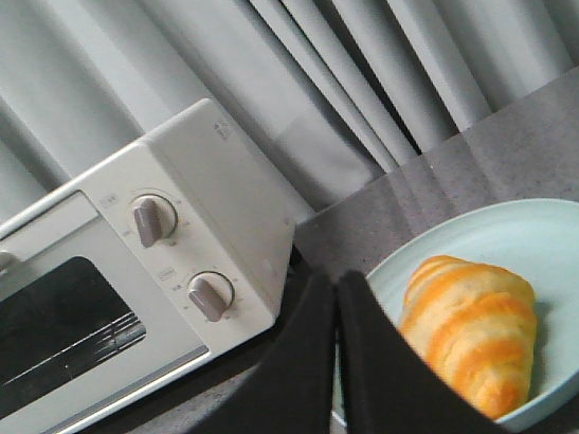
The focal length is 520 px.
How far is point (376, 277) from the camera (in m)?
0.404
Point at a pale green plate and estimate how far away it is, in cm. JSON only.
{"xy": [561, 243], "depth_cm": 33.5}
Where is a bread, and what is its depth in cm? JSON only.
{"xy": [469, 318], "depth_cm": 26.7}
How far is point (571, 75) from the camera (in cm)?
62.5
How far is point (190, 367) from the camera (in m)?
0.431
